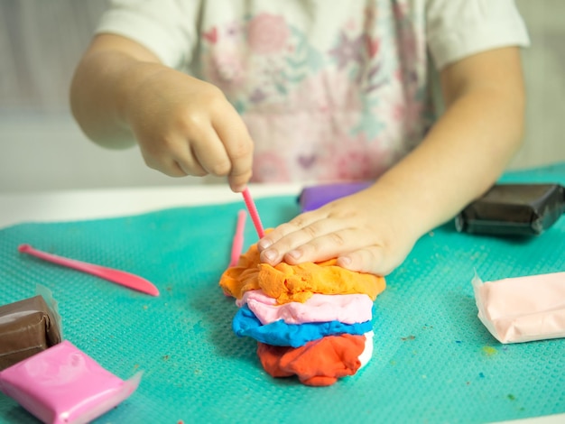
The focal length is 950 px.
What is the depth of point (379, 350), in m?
0.51
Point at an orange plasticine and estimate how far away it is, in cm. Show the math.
Location: (297, 279)
Edge pixels: (221, 277), (384, 284)
Size in the image = sqrt((384 - 221)^2 + (284 - 277)^2) = 163 px
Real size: about 9.0 cm
Depth = focal length * real size / size in the image = 950 * 9.0 / 163 = 52.5 cm
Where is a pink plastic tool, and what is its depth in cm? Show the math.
Location: (96, 270)
Edge pixels: (18, 248), (157, 290)
Size in the image = sqrt((157 - 18)^2 + (290 - 248)^2) = 145 px
Real size: about 9.1 cm
Depth = focal length * real size / size in the image = 950 * 9.1 / 145 = 59.6 cm
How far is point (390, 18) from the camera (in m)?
0.77
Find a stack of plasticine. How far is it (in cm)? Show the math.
Location: (304, 317)
Edge pixels: (221, 279), (371, 345)
Size in the image = sqrt((371 - 221)^2 + (345 - 279)^2) = 164 px
Real size: about 8.8 cm
Depth = focal length * real size / size in the image = 950 * 8.8 / 164 = 51.0 cm
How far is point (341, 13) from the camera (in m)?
0.77
